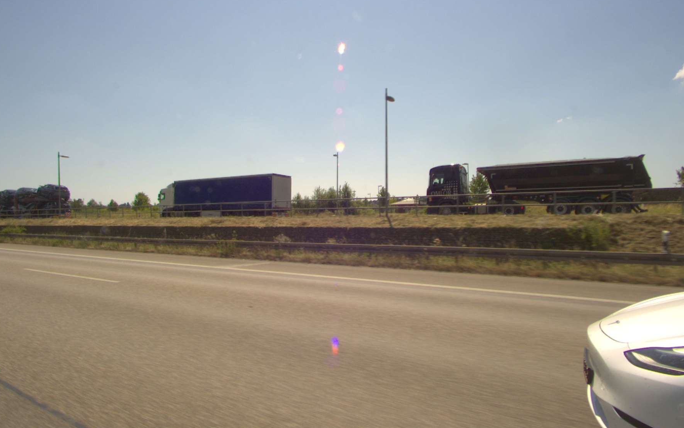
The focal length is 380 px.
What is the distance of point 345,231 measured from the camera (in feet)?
60.0

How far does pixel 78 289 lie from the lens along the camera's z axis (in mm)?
8864

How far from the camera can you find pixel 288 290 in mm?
8916

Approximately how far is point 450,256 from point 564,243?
4.32 m

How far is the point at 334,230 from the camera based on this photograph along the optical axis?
18603mm

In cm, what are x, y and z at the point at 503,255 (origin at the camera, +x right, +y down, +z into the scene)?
(514, 128, 1214)

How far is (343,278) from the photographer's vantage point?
10.9 m

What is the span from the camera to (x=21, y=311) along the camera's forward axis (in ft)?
21.8

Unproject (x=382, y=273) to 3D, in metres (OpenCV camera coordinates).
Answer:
(1.32, 1.85, 12.20)

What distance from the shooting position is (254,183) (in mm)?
33753

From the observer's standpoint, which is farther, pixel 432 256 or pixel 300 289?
pixel 432 256

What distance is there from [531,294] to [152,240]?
20066 mm

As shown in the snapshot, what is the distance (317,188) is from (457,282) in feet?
148

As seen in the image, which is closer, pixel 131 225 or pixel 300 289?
pixel 300 289

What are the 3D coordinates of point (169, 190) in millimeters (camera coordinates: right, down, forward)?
(-18615, -2405, 40279)

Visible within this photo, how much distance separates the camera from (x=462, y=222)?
16276 mm

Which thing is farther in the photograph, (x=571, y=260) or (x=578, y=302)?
(x=571, y=260)

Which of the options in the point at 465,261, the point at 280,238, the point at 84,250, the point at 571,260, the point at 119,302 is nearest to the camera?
the point at 119,302

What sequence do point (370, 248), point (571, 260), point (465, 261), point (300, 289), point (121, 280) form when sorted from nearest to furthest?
point (300, 289) < point (121, 280) < point (571, 260) < point (465, 261) < point (370, 248)

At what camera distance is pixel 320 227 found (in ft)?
62.5

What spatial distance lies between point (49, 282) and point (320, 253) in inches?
444

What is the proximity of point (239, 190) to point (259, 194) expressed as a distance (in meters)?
2.58

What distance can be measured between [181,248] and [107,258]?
4.70 metres
